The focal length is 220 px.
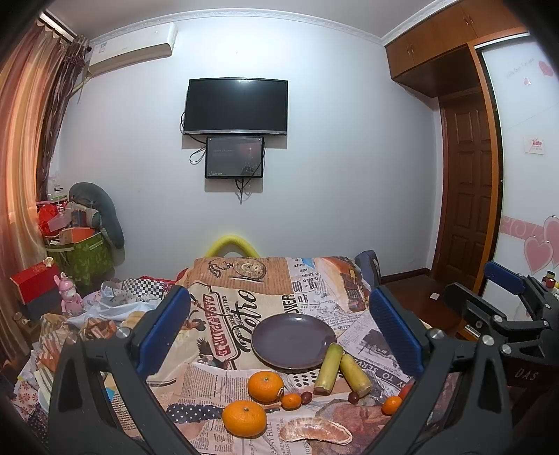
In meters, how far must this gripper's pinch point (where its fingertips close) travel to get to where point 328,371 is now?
0.31

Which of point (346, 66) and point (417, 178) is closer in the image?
point (346, 66)

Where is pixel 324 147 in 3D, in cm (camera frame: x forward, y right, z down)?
(154.8, 33.7, -59.6)

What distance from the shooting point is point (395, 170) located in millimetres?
1712

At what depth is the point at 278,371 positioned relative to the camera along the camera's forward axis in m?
0.36

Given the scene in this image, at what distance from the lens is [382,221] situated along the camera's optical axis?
1779 millimetres

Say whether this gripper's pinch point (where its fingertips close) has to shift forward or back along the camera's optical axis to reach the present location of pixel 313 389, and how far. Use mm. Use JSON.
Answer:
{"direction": "forward", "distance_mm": 178}

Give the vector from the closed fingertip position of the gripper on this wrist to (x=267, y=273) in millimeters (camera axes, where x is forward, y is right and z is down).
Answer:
(664, -47, 146)

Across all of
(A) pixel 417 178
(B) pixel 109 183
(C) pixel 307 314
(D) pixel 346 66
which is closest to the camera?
(C) pixel 307 314

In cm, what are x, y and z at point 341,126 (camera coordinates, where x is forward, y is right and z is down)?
(154.1, 48.9, -78.7)

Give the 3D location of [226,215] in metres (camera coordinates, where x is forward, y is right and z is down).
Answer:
(1.503, -0.386, -0.073)

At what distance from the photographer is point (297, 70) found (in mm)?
1381

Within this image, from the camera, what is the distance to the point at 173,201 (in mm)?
1401

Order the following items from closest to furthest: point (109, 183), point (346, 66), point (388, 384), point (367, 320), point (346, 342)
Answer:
point (388, 384)
point (346, 342)
point (367, 320)
point (109, 183)
point (346, 66)

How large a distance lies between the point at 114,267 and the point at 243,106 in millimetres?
1632

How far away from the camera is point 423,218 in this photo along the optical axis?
6.217 ft

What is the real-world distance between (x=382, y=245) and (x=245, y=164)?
1.39m

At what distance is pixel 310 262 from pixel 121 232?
4.508 ft

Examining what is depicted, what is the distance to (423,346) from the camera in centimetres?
6.1

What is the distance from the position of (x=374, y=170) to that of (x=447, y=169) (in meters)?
0.94

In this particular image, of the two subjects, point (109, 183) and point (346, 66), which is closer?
point (109, 183)

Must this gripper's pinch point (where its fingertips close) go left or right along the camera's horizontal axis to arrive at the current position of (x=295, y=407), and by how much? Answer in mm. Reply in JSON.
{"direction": "right", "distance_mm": 25}

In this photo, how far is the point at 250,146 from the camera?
4.487 ft

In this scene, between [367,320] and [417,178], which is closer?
[367,320]

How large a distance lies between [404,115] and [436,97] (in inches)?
24.47

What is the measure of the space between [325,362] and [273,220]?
127.9 cm

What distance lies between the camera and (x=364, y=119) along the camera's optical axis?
1565mm
